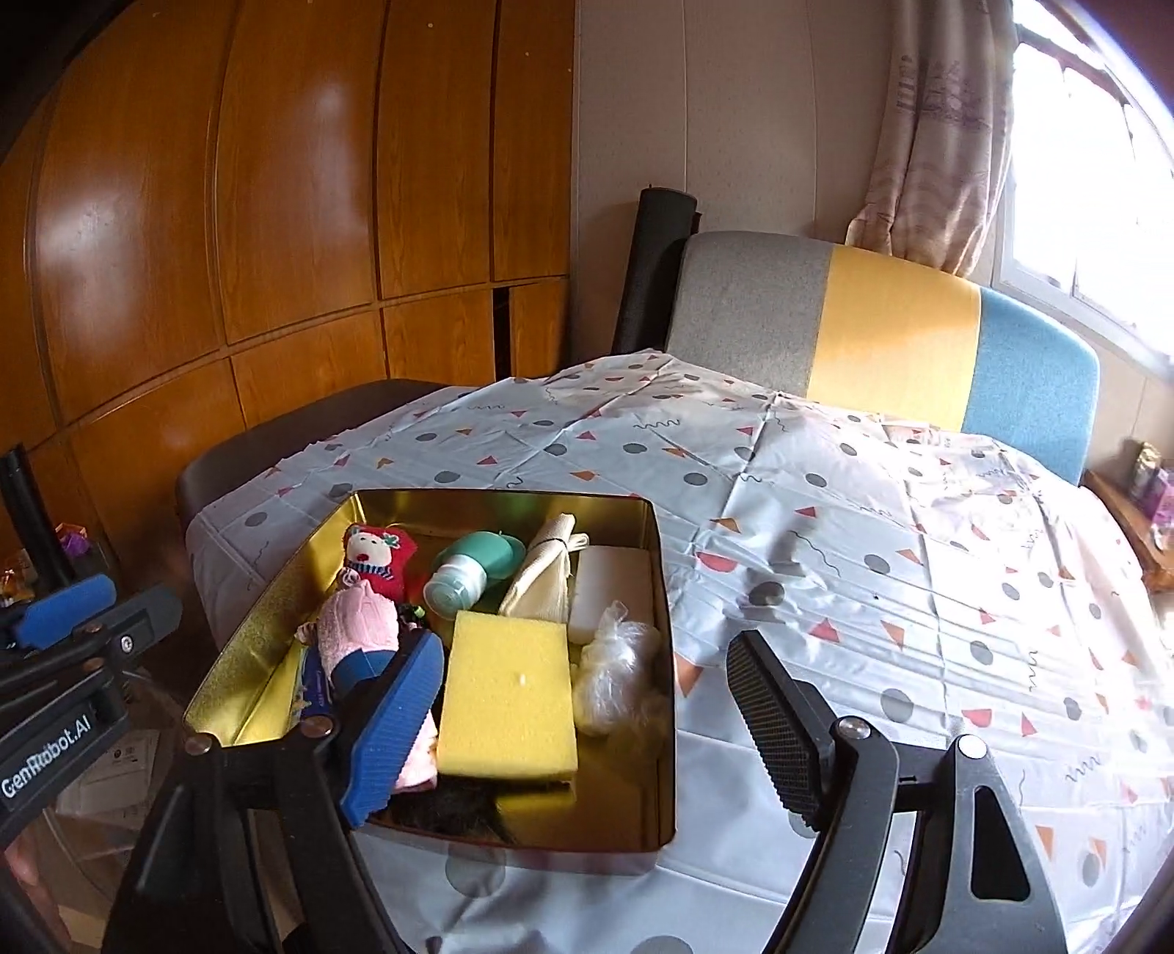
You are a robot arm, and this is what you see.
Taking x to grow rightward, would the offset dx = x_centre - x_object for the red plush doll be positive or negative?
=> positive
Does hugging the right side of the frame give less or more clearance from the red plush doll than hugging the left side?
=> more
